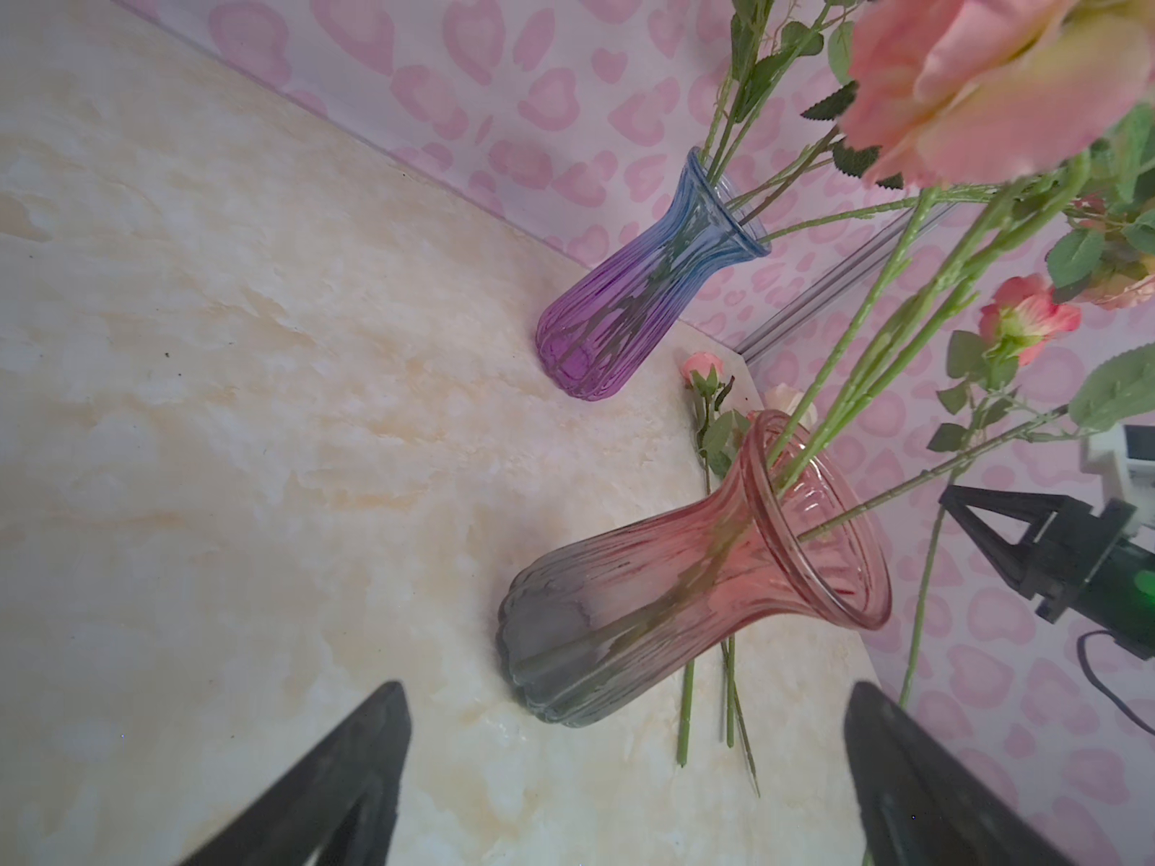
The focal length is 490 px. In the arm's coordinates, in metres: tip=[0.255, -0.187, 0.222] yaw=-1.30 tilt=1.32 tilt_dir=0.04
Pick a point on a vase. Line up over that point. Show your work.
Vase: pixel (619, 605)
Where the gripper would land: (280, 835)
Gap right in the picture ≈ 0.099 m
Gap up in the picture ≈ 0.089 m
Picture right, in the arm's axes = (cos(yaw), sin(yaw)) = (cos(-1.30), sin(-1.30)) = (0.267, -0.964)
Picture up, in the arm's axes = (-sin(yaw), cos(yaw)) = (0.964, 0.267)
Move = gap right · picture right + gap up · picture up = 0.099 · (0.267, -0.964) + 0.089 · (0.964, 0.267) = (0.112, -0.072) m
Target = tip + move = (0.255, -0.187) + (0.112, -0.072) = (0.367, -0.259) m
Distance to move = √(0.112² + (-0.072)²) = 0.133 m
Lined up before moving (within 0.02 m)? 0.133 ≥ 0.02, so no
